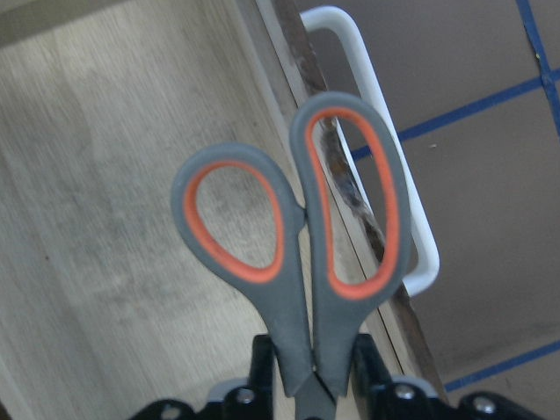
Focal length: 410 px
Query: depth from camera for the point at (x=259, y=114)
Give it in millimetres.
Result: 242 millimetres
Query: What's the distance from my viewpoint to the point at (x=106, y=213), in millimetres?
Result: 242 millimetres
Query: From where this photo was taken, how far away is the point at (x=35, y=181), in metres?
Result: 0.24 metres
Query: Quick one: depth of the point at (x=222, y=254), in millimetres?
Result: 139 millimetres
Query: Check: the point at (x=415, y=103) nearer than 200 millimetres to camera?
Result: no
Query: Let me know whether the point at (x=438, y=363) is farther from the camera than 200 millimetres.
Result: yes
